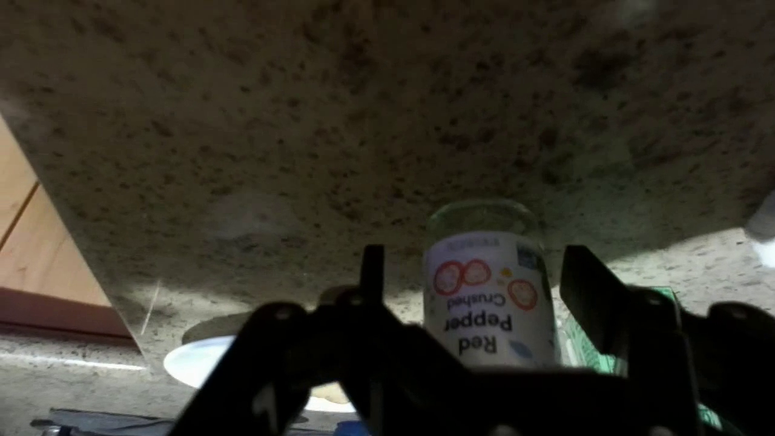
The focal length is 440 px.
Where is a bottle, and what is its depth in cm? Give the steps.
Position in the image: (488, 309)
Edge pixels: (426, 285), (548, 283)
Size in the image = sqrt((548 - 426)^2 + (285 - 283)^2) = 122 px
Physical size ≈ 4.2 cm
Distance = focal length * physical size / size in the image = 440 * 4.2 / 122 = 15.1 cm
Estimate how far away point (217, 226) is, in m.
0.19
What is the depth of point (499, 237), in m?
0.15
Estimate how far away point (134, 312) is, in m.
0.29
